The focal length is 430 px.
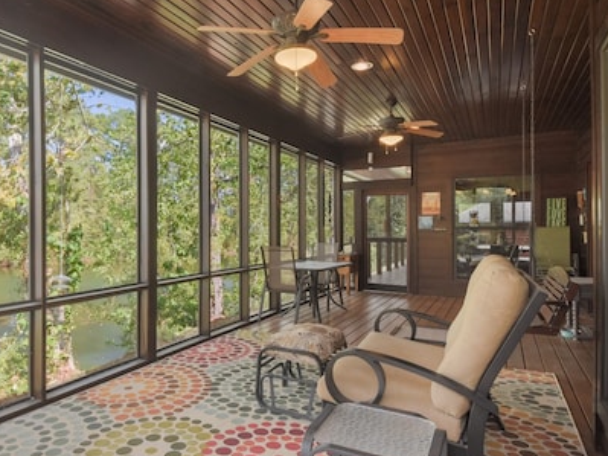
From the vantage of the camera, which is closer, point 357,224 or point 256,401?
point 256,401

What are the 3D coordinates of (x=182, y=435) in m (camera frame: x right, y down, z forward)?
(-0.74, 1.25, 2.49)

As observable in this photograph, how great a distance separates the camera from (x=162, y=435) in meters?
2.47

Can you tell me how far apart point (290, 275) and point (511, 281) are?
12.7ft

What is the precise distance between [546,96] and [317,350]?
189 inches

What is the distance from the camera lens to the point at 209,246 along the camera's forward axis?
16.0 feet

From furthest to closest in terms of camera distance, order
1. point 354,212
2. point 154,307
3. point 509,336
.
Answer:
1. point 354,212
2. point 154,307
3. point 509,336

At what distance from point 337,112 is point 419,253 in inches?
141

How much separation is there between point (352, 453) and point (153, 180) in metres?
3.12

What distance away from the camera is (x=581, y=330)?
5.50 metres

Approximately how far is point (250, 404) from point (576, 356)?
3.33 m

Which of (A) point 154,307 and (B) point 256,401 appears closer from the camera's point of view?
(B) point 256,401

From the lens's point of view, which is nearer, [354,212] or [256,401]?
[256,401]

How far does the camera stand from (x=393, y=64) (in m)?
4.52

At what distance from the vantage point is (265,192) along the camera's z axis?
6171 millimetres

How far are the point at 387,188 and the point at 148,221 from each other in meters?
5.88

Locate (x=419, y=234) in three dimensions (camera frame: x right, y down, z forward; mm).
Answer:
(2114, 122, 8605)

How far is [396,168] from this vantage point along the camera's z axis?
871cm

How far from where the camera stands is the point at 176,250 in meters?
4.47

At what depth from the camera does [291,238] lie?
6.87 meters

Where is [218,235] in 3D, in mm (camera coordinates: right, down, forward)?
(-1074, 97, 5199)

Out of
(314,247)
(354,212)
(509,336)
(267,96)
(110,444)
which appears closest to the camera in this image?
(509,336)

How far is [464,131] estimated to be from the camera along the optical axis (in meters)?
7.75
